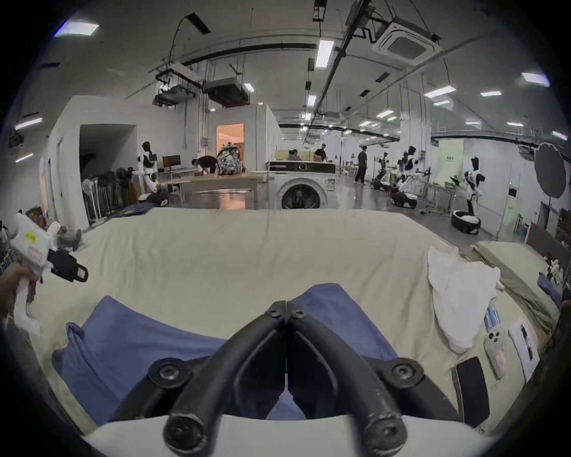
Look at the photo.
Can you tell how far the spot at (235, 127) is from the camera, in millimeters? It's roughly 5571 mm from the lens.
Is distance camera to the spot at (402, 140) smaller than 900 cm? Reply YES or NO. YES
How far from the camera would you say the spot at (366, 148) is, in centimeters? 605.1 cm or so.
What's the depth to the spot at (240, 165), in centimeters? Somewhere near 137.8 cm.
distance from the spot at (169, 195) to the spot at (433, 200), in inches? Somewhere around 294.8 in.
